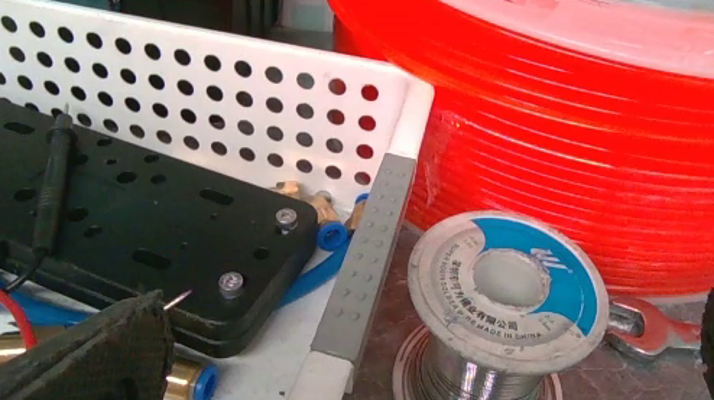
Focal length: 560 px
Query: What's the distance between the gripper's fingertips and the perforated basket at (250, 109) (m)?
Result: My estimate: 0.188 meters.
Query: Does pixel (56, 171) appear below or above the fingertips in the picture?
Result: Pixel (56, 171) appears above the fingertips in the picture.
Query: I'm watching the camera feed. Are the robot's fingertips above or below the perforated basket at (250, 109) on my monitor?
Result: In the image, the robot's fingertips are below the perforated basket at (250, 109).
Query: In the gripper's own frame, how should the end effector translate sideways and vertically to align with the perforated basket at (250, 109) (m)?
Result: Move 0.081 meters left and 0.038 meters down.
